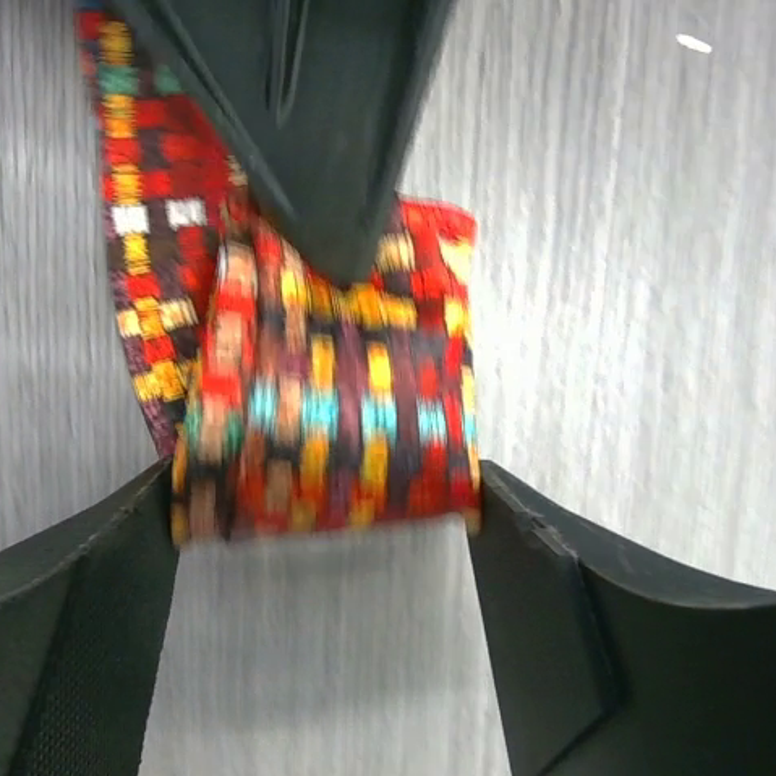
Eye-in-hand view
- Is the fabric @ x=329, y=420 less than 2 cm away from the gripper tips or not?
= No
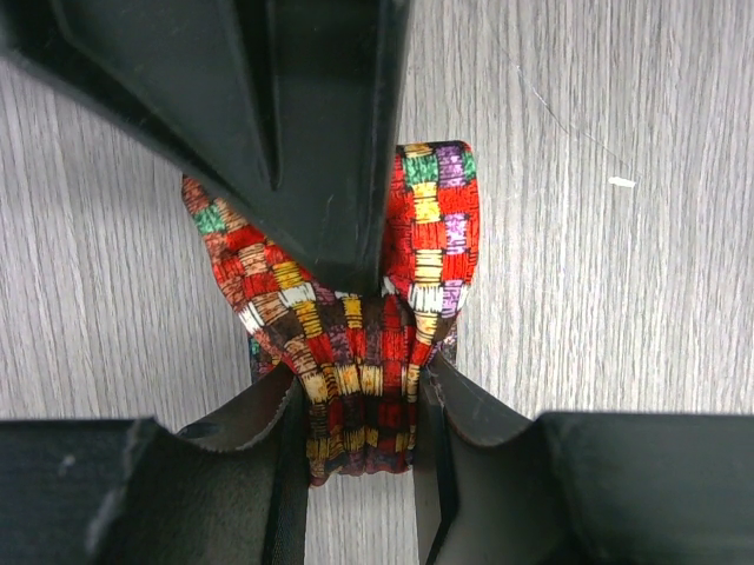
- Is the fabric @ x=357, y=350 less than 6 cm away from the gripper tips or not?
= Yes
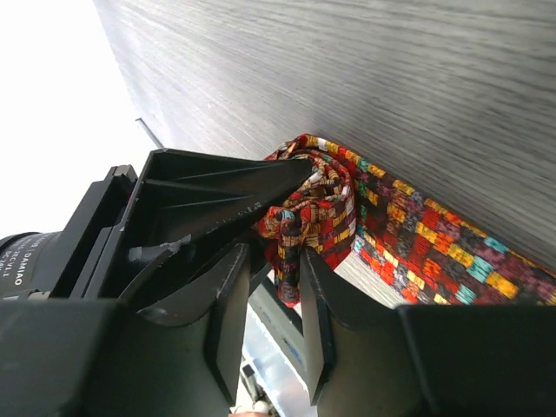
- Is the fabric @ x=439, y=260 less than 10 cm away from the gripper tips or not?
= Yes
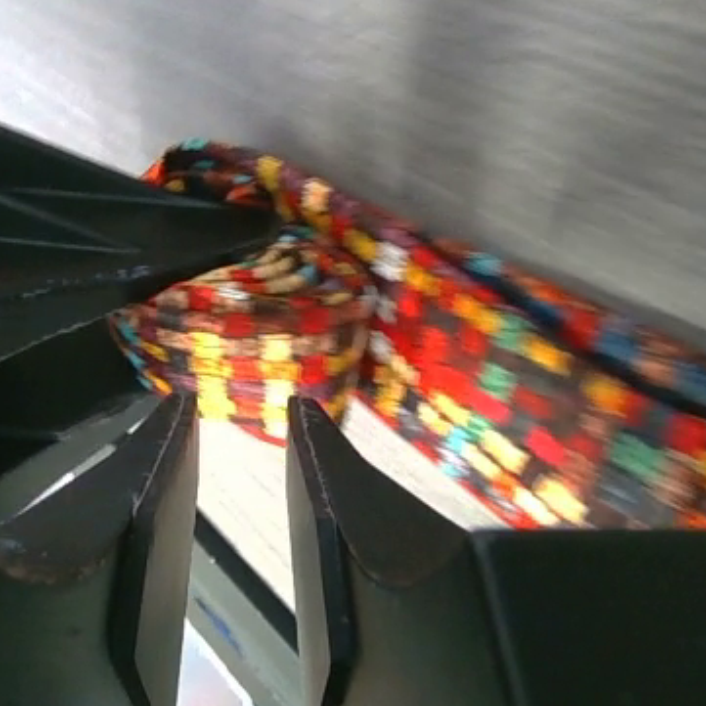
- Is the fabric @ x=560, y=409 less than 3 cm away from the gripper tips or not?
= No
